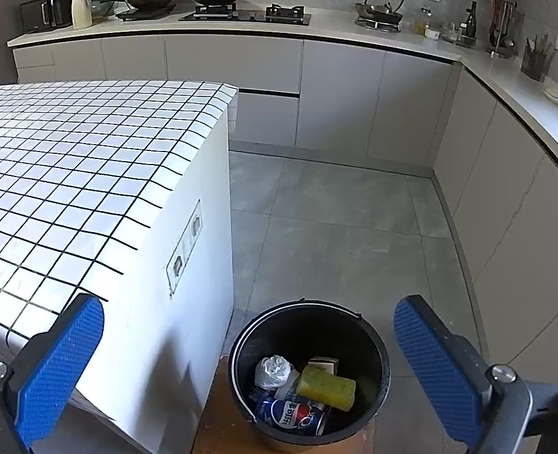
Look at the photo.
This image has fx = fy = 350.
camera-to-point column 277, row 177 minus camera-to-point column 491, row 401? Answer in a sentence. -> With point column 491, row 401 set to zero depth, point column 277, row 177 sits at 185.0 cm.
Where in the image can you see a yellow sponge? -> column 327, row 389
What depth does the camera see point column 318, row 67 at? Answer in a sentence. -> In camera coordinates, point column 318, row 67 has a depth of 165.9 cm.
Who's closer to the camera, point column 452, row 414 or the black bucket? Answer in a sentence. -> Weighing point column 452, row 414 against the black bucket for camera distance, the nearer is point column 452, row 414.
